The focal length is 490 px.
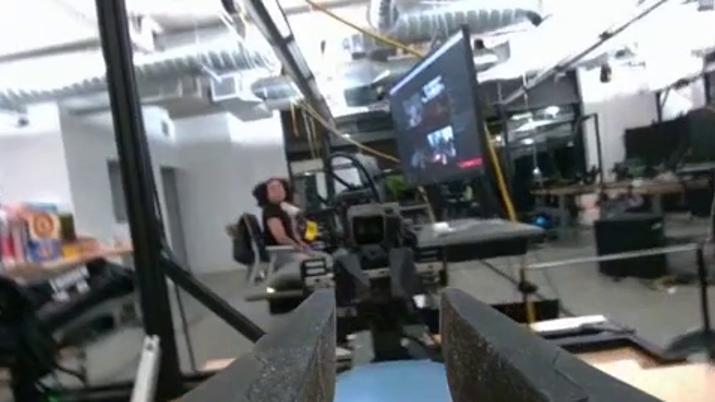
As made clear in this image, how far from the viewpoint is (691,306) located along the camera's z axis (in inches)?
125.68

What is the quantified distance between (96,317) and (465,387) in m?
0.992

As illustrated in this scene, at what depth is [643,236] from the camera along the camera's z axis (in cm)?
365.1

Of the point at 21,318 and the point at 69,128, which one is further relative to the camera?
the point at 69,128

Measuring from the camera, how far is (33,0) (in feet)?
12.155

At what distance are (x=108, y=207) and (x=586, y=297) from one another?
423.8 cm

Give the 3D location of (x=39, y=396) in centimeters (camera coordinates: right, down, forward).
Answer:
(-52.6, 32.3, 77.8)

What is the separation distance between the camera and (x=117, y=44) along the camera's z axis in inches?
29.47

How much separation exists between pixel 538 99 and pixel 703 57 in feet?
4.909

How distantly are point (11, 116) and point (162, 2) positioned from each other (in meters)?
1.669

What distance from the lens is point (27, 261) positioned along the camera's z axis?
88.37 inches

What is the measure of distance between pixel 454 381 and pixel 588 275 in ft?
15.839

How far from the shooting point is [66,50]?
4.214 meters

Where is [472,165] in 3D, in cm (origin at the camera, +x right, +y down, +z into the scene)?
(28.8, -8.7, 123.3)

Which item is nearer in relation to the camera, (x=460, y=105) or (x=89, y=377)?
(x=89, y=377)

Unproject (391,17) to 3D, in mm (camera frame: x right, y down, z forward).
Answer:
(317, -1697, 4608)

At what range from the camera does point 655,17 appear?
486.5cm

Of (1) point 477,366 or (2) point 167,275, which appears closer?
(1) point 477,366

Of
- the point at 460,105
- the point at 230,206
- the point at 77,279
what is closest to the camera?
the point at 77,279

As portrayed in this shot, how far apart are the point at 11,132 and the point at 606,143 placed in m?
5.556

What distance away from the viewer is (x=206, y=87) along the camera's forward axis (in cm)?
519.3

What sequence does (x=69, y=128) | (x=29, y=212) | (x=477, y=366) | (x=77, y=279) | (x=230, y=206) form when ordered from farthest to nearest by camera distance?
(x=230, y=206) → (x=69, y=128) → (x=29, y=212) → (x=77, y=279) → (x=477, y=366)

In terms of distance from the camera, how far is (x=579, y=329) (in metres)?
0.808
